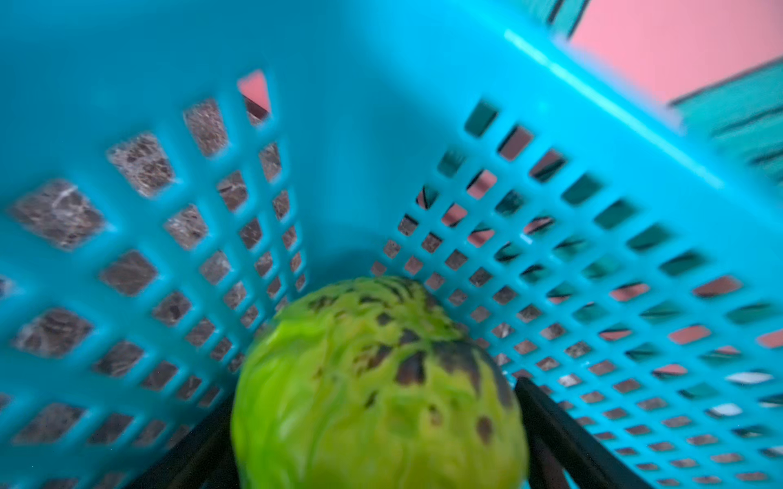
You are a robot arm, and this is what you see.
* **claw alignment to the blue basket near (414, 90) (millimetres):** right: 7 and up: 88
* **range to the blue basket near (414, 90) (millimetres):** 61
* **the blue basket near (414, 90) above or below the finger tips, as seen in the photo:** above
